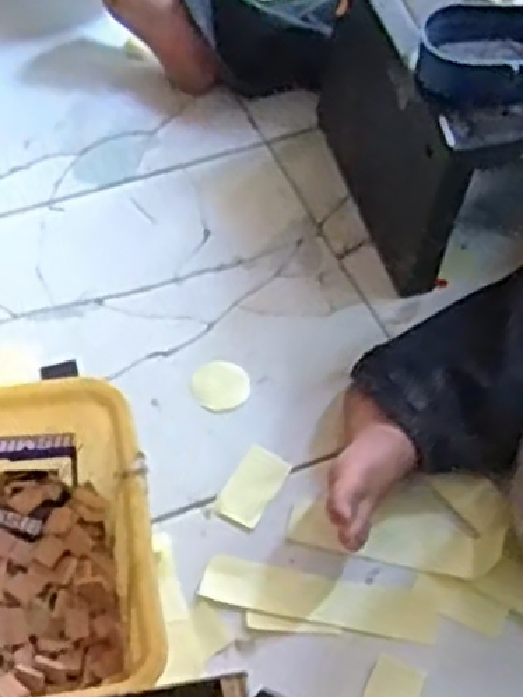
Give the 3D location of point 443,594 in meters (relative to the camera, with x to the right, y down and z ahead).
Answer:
(0.155, 0.209, 0.826)

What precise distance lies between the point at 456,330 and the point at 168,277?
30.1 centimetres

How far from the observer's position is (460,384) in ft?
2.847

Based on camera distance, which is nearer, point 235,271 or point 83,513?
point 83,513

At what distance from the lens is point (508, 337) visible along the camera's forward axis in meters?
0.876

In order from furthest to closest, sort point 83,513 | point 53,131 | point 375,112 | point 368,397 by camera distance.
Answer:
point 53,131
point 375,112
point 368,397
point 83,513

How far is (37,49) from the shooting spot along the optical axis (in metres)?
1.200

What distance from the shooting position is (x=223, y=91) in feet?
3.806

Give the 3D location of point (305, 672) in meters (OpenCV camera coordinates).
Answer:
(0.037, 0.267, 0.792)

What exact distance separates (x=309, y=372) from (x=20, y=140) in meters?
0.425

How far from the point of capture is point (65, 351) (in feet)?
3.126

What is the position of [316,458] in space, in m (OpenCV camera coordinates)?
(0.051, 0.102, 0.904)

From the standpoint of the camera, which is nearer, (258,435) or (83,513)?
(83,513)

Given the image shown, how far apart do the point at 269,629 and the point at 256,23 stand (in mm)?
672

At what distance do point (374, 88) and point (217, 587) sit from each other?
0.505m

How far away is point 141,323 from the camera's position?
98.4cm

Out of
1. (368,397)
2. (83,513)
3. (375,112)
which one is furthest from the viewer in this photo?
(375,112)

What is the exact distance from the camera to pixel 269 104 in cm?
115.7

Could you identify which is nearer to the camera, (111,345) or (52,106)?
(111,345)

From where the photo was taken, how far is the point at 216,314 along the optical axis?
996mm

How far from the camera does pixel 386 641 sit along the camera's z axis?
0.807 meters

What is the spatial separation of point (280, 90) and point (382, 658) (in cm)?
66.7

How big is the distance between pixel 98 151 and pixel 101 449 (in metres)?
0.398
